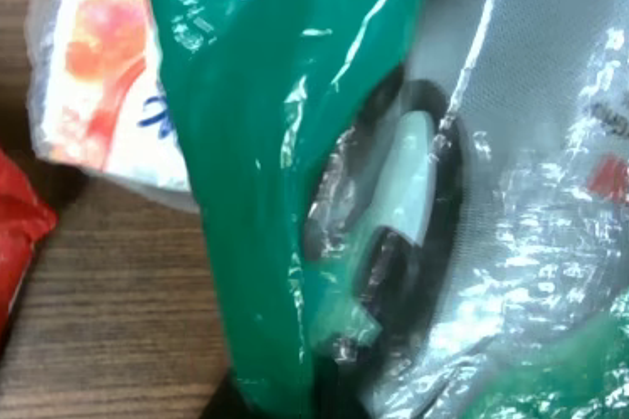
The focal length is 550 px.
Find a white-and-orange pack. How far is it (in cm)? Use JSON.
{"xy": [96, 49], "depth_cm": 8.3}
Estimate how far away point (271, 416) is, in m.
0.08
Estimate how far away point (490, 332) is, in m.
0.12
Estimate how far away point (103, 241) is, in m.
0.11
